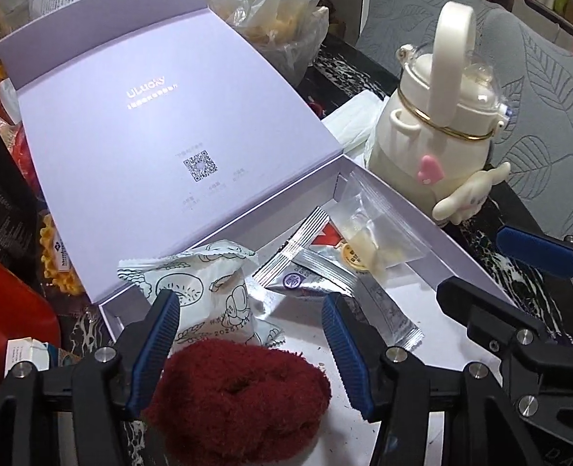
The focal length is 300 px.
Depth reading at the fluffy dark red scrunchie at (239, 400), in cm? 12.5
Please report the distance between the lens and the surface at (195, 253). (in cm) 16.9
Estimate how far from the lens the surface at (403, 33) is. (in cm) 61.4
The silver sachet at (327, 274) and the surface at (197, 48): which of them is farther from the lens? surface at (197, 48)
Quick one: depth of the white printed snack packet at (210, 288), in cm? 16.0
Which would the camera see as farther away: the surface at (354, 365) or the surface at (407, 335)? surface at (407, 335)
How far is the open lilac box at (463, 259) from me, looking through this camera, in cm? 19.4
